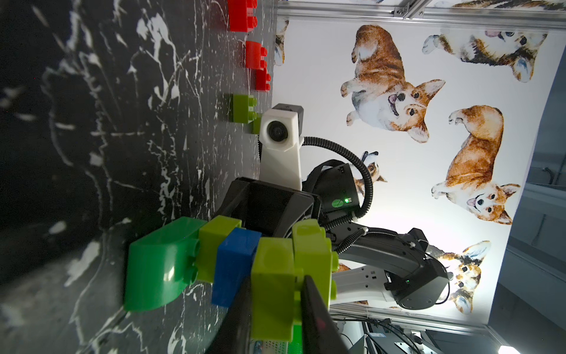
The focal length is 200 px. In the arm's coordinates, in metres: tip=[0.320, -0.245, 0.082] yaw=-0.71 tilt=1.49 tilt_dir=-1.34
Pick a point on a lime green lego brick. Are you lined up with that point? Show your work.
Lime green lego brick: pixel (215, 231)
Where the gripper would land if it went straight down: (161, 271)
Gap right in the picture ≈ 0.023 m
Gap up in the picture ≈ -0.010 m (measured in the arm's xy plane; from this camera angle, the point appears above the landing spot)
Picture right, in the arm's axes = (cos(yaw), sin(yaw)) = (cos(-0.71), sin(-0.71)) = (0.758, -0.652)
Picture up, in the arm's axes = (-sin(yaw), cos(yaw)) = (0.652, 0.758)
Move = gap right × picture right + gap up × picture up = 0.023 × (0.758, -0.652) + (-0.010) × (0.652, 0.758) = (0.011, -0.023) m
New position = tip + move = (0.320, -0.245) + (0.011, -0.023) = (0.331, -0.268) m
Length of the move = √(0.011² + (-0.023)²) = 0.025 m
Lined up (within 0.02 m)? 0.025 ≥ 0.02, so no
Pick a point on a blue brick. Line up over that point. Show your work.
Blue brick: pixel (236, 250)
Where the gripper would land if it went straight down: (161, 271)
Gap right in the picture ≈ 0.013 m
Gap up in the picture ≈ 0.000 m
Picture right, in the arm's axes = (cos(yaw), sin(yaw)) = (cos(-0.71), sin(-0.71)) = (0.758, -0.652)
Picture up, in the arm's axes = (-sin(yaw), cos(yaw)) = (0.652, 0.758)
Move = gap right × picture right + gap up × picture up = 0.013 × (0.758, -0.652) + 0.000 × (0.652, 0.758) = (0.010, -0.008) m
New position = tip + move = (0.320, -0.245) + (0.010, -0.008) = (0.330, -0.253) m
Length of the move = √(0.010² + (-0.008)²) = 0.013 m
Lined up already (within 0.02 m)? 0.013 < 0.02, so yes
